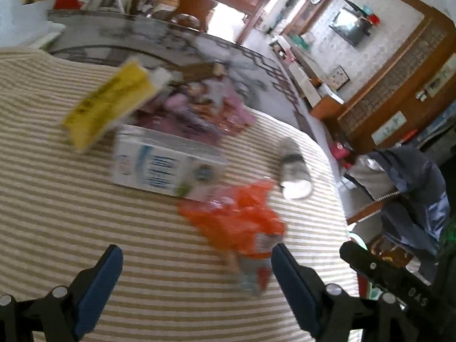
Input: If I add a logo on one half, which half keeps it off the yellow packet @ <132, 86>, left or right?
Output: right
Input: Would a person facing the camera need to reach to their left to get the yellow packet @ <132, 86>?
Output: no
